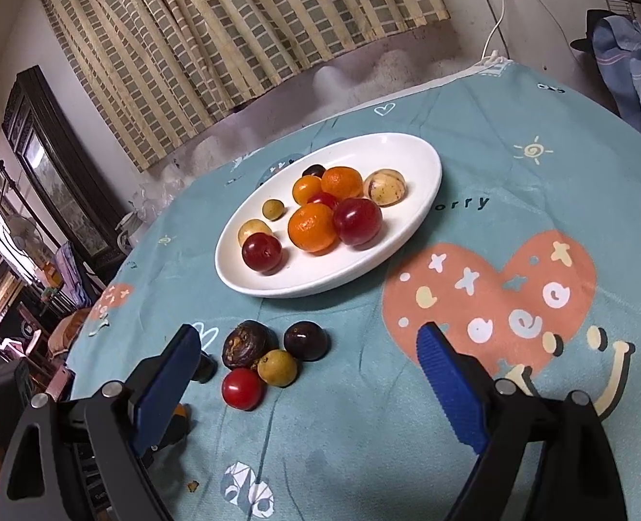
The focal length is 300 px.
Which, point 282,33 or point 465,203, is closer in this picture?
point 465,203

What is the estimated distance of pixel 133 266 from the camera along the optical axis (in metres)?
0.525

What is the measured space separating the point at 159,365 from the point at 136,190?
1671 mm

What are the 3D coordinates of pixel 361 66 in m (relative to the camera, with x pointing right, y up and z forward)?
(0.150, 0.675, 0.870)

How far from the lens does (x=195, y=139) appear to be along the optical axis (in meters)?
1.152

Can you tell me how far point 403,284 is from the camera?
212 mm

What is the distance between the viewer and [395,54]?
816mm

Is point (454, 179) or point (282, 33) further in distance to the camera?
point (282, 33)

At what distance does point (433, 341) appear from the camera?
101 mm

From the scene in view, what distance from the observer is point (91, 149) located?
3.997 feet

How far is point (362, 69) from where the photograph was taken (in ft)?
2.881

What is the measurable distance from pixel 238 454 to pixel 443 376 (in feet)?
0.517

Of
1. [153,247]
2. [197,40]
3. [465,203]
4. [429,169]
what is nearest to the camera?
[465,203]

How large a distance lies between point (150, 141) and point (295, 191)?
109.2 centimetres

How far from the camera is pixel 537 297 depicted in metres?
0.145

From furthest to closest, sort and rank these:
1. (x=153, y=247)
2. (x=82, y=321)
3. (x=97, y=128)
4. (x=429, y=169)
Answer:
(x=82, y=321) → (x=97, y=128) → (x=153, y=247) → (x=429, y=169)

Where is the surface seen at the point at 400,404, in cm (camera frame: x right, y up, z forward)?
(4.6, -8.2, 15.1)

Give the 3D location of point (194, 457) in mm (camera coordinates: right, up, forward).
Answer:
(-95, -155, 177)

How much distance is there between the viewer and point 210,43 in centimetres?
73.9

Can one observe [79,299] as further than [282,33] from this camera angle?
Yes

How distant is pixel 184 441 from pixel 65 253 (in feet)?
6.707

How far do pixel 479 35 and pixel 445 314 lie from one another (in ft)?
3.490

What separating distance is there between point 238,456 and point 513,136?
0.386 m
